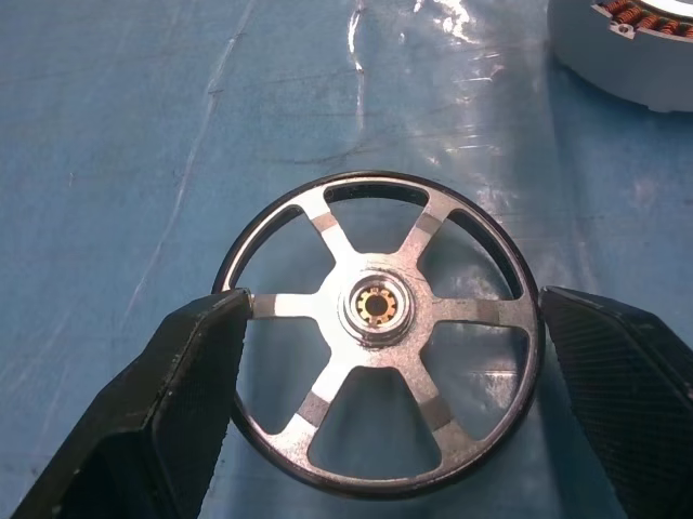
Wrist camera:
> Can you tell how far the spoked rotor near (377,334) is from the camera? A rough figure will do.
10 centimetres
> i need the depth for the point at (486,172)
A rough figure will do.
14 centimetres
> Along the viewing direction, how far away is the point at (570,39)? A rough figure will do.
13 centimetres
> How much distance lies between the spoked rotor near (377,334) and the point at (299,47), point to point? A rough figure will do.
15 centimetres
